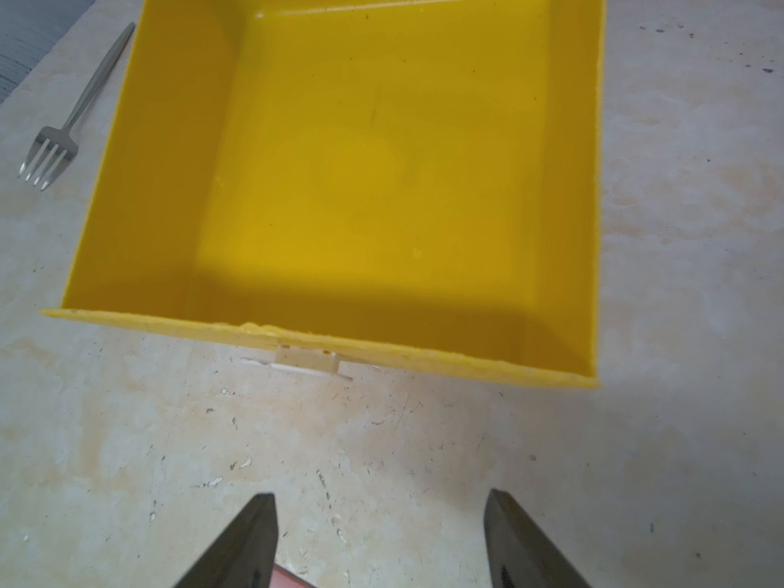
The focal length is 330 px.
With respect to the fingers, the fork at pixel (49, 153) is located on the left.
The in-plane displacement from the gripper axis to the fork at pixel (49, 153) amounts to 32.8 cm to the left and 7.4 cm up.
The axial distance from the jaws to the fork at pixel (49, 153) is 28.6 cm.
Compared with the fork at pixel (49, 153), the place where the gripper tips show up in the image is lower.
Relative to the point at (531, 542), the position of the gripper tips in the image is higher.
